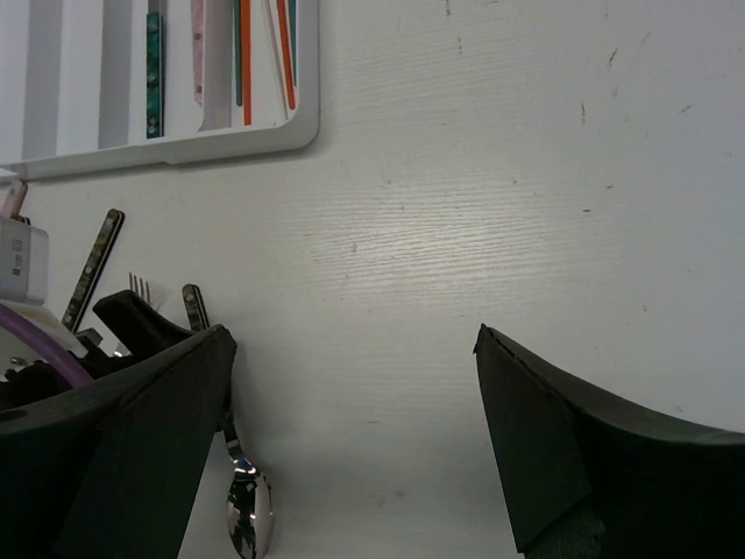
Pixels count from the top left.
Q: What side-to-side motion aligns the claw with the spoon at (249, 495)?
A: Roughly 3.3 in left for the spoon at (249, 495).
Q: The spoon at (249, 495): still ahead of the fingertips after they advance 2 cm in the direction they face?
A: No.
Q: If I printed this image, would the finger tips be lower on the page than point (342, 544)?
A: No.
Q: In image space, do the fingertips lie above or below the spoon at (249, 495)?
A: In the photo, the fingertips are above the spoon at (249, 495).
